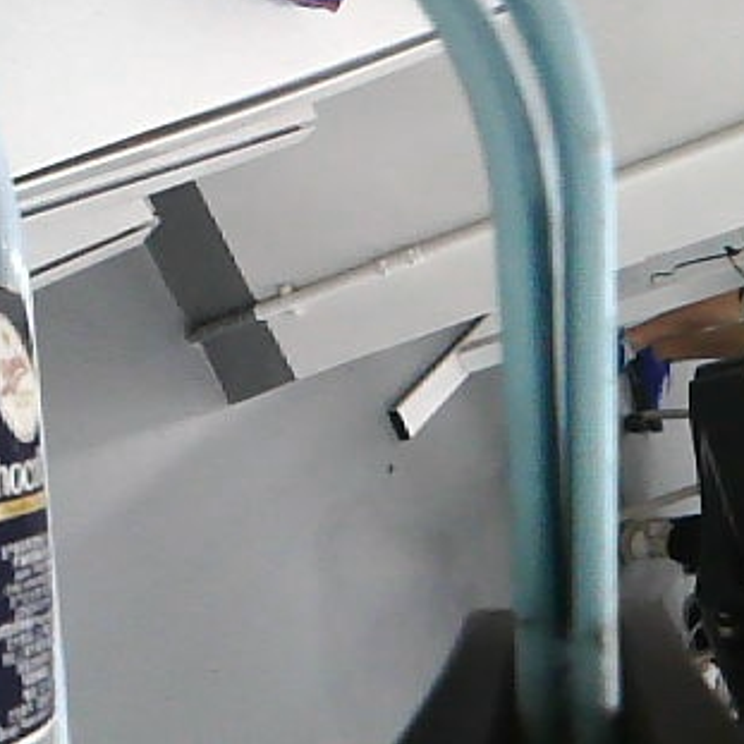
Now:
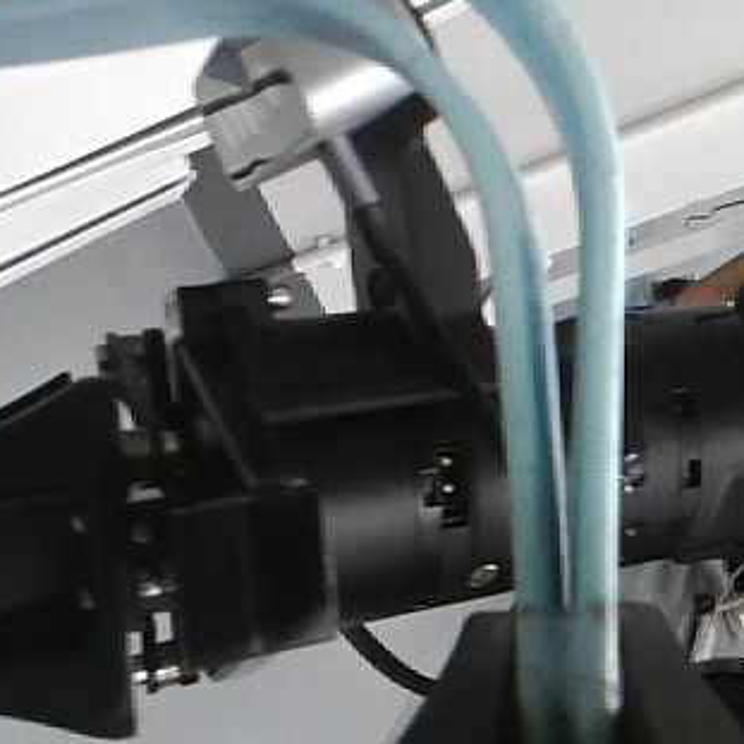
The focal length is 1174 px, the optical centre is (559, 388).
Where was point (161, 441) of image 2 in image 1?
moved
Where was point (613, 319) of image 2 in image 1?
moved
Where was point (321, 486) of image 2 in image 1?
moved
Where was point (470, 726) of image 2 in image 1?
on the gripper
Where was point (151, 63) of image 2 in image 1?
[100, 91]
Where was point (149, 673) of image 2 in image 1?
moved
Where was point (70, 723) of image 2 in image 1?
moved
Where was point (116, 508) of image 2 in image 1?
moved
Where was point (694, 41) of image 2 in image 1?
[655, 98]
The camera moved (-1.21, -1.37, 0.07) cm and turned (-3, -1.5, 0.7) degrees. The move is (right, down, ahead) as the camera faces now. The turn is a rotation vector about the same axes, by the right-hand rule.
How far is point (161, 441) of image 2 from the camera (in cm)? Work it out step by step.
In image 1: it moved, so can't triangulate
Depth by eye ≈ 21.8 cm
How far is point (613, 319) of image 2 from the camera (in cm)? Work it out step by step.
In image 1: it moved, so can't triangulate
Depth by eye ≈ 11.5 cm
